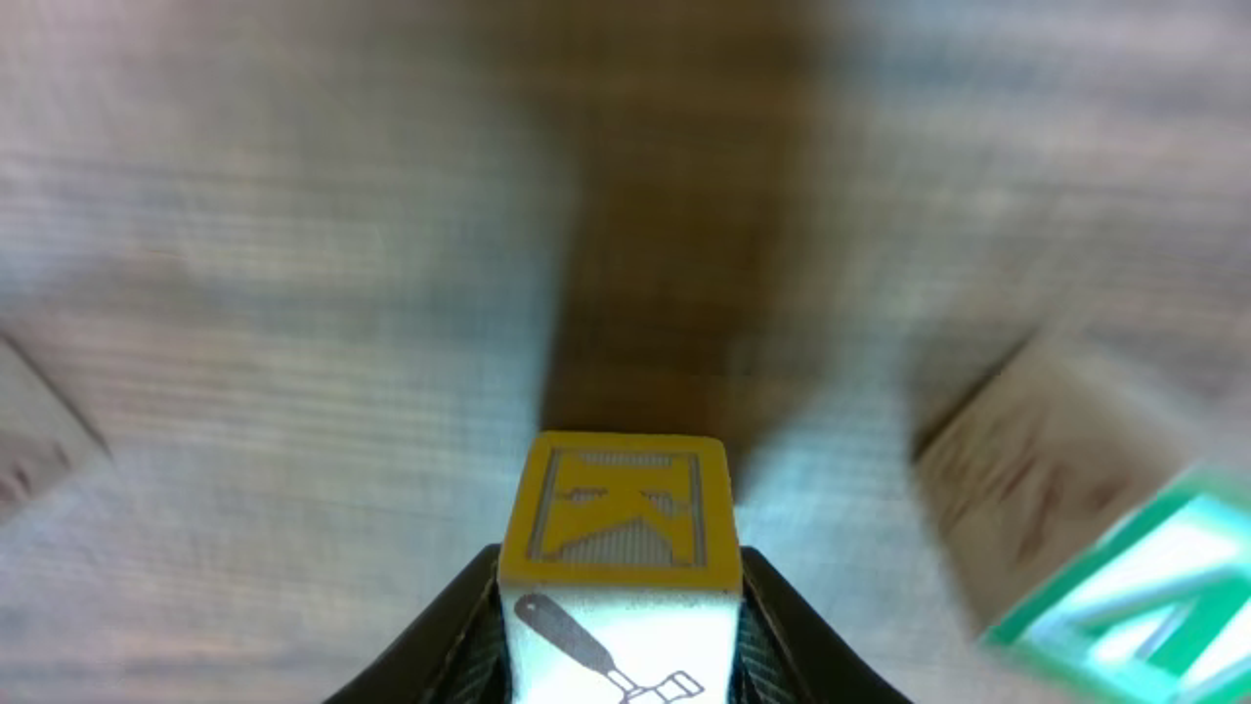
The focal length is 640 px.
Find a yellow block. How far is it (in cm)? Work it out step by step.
Position in the image: (622, 511)
Endpoints: (515, 505), (731, 515)
Span in the image = √((731 − 515)² + (515 − 505)²) = 216 px
Actual span ≈ 2.9 cm
Depth = focal length × actual span / span in the image = 640 × 2.9 / 216 = 8.6 cm
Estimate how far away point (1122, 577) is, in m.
0.07
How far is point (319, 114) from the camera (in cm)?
8.2
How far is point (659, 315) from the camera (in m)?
0.09
